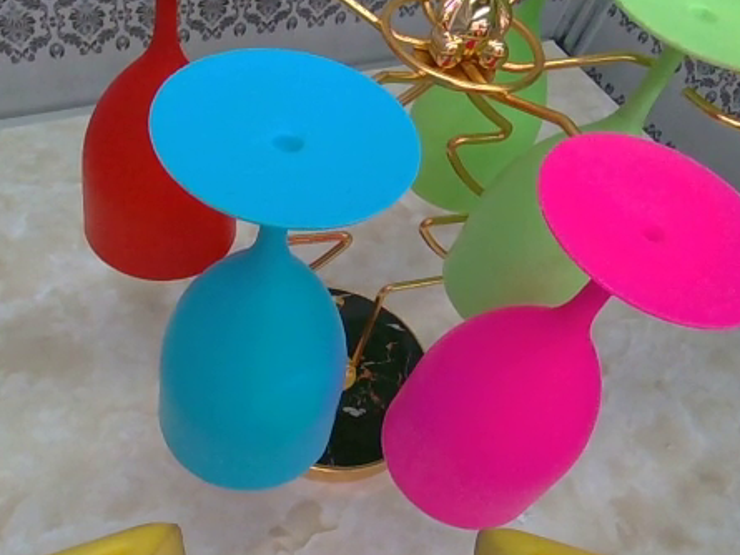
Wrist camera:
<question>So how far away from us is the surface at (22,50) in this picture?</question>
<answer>Approx. 566mm.</answer>
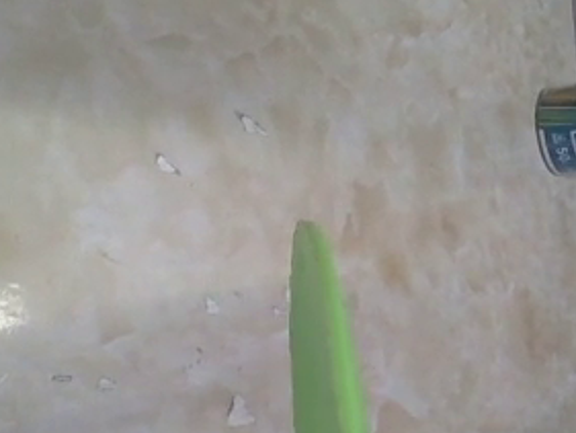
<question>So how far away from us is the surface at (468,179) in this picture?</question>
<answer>Approx. 489mm.</answer>
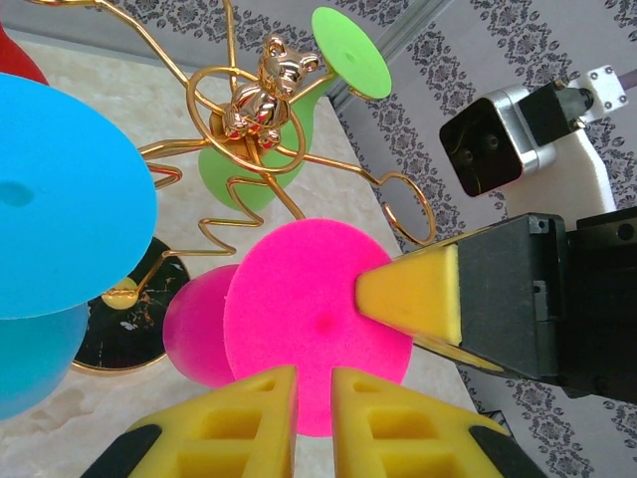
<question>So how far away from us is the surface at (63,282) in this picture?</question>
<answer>Approx. 100mm.</answer>
